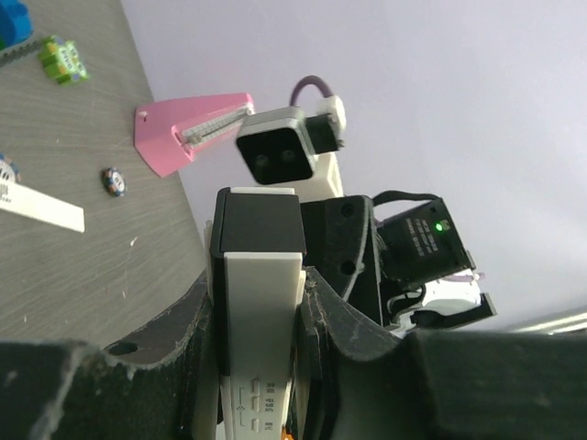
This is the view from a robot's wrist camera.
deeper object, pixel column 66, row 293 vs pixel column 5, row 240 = Pixel column 66, row 293.
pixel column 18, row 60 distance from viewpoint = 15.6 inches.
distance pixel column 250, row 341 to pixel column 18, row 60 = 17.6 inches.
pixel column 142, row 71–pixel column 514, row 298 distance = 35.6 inches.
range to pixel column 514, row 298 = 34.2 inches.
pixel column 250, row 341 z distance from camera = 4.3 inches.
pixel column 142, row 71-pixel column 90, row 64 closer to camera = Pixel column 90, row 64.
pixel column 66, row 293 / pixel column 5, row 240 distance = 3.2 inches.
